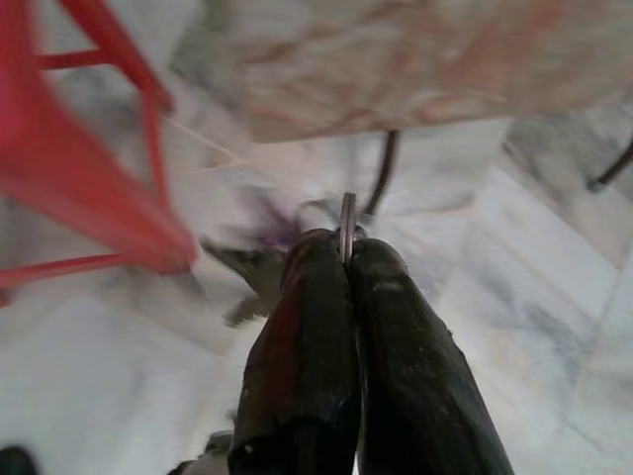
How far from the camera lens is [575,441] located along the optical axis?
0.687 meters

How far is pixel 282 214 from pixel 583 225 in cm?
60.6

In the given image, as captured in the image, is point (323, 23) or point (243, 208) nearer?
point (323, 23)

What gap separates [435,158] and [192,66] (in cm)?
51.4

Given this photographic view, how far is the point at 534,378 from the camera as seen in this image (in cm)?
70.4

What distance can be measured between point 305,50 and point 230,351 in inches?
18.92

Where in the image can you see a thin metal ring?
(348, 226)

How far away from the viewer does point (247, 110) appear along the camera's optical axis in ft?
1.269

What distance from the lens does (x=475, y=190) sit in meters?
0.780

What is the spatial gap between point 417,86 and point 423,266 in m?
0.396

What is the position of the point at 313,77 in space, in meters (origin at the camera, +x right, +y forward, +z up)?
(-0.002, 0.349, 0.139)

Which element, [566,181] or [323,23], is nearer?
[323,23]

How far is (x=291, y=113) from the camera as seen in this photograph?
400 millimetres

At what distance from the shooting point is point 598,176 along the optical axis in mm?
827

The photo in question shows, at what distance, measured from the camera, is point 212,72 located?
78.3 cm

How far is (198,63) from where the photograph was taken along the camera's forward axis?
2.591 ft

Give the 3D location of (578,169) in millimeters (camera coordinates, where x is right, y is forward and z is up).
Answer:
(550, 827, 138)

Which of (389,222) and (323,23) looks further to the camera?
(389,222)
